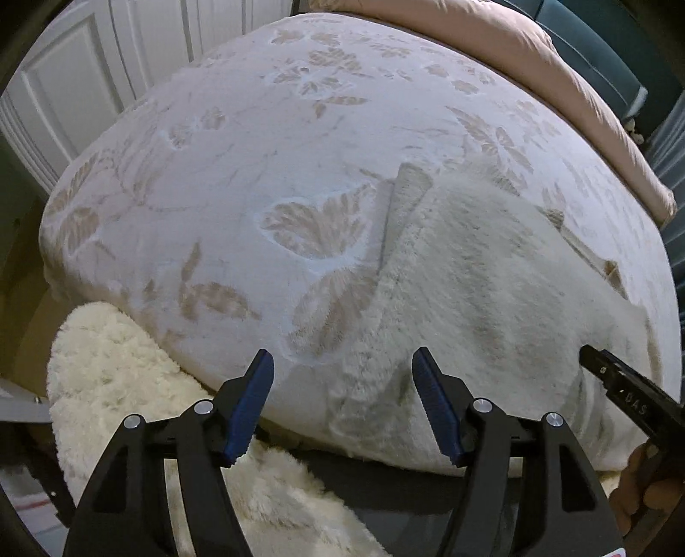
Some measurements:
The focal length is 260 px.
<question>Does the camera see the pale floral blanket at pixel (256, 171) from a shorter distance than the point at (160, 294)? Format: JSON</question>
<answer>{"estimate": false}</answer>
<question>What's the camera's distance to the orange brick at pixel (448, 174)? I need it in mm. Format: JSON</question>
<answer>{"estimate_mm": null}</answer>
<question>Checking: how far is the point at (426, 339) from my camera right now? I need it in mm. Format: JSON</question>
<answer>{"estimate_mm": 144}</answer>
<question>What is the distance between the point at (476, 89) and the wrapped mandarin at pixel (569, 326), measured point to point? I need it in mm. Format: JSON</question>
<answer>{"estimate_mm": null}</answer>
